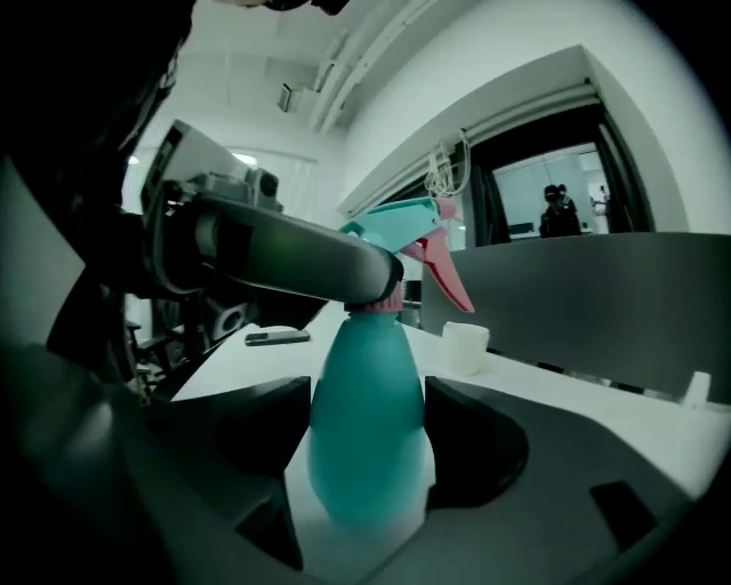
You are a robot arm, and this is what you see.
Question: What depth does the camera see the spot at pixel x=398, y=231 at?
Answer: 8 centimetres

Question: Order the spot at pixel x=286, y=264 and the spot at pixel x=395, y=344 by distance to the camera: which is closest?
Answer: The spot at pixel x=286, y=264

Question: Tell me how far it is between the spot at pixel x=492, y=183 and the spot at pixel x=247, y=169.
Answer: 125 centimetres

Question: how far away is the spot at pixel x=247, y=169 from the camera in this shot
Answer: 9 centimetres

